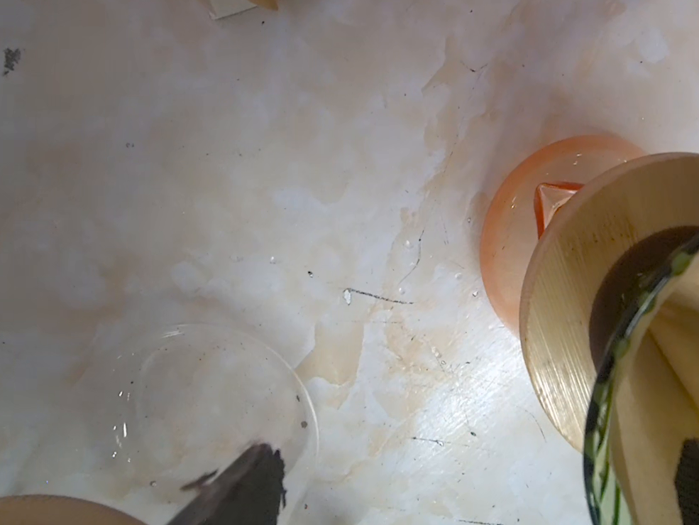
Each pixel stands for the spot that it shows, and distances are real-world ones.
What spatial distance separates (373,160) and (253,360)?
0.115 meters

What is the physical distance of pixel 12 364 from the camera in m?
0.296

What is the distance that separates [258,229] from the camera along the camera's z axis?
0.253 metres

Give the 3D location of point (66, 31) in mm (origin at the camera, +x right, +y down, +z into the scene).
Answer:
(-123, -99, 245)

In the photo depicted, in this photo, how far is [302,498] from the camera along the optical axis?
290 mm

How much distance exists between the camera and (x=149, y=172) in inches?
10.06

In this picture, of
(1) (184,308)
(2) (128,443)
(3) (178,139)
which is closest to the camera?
(3) (178,139)

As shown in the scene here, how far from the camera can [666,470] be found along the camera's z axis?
0.113m

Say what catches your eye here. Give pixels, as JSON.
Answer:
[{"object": "clear carafe", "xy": [215, 396]}, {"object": "green glass dripper", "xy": [619, 389]}]

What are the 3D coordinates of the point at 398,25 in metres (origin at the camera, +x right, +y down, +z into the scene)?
(0.023, -0.103, 0.214)

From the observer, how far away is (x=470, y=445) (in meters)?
0.264

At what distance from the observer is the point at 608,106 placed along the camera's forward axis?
0.203 metres

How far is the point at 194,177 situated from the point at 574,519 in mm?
267

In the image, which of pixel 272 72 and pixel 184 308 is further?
pixel 184 308

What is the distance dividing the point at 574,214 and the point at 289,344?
17.5 cm

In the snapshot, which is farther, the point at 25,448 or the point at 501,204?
the point at 25,448

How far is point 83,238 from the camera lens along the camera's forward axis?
271mm

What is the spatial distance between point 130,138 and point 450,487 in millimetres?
234
